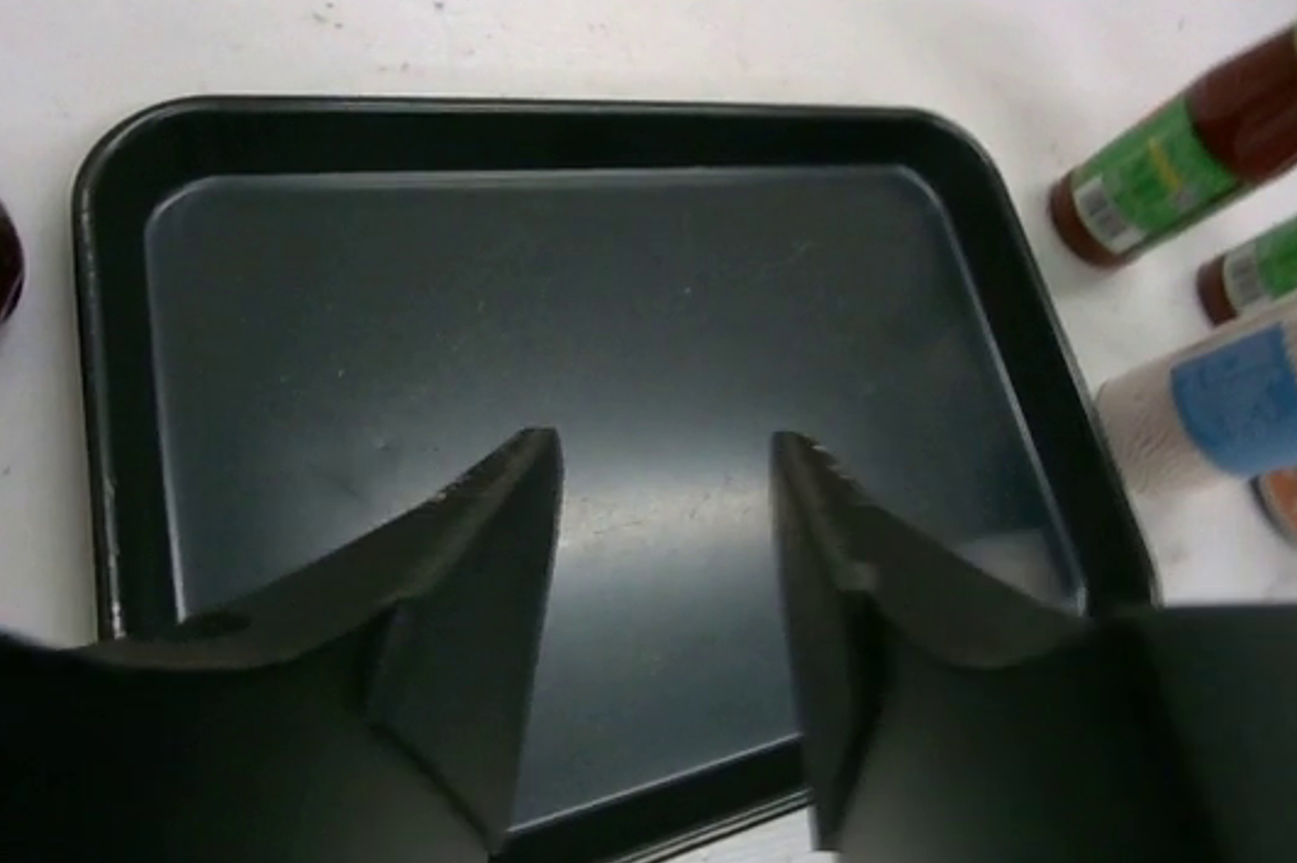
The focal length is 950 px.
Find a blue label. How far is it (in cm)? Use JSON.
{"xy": [1249, 413], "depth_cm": 34.7}
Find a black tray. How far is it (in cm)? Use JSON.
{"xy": [337, 291], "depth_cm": 30.0}
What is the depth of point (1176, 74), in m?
0.544
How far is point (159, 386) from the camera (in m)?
0.269
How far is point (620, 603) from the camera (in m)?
0.298
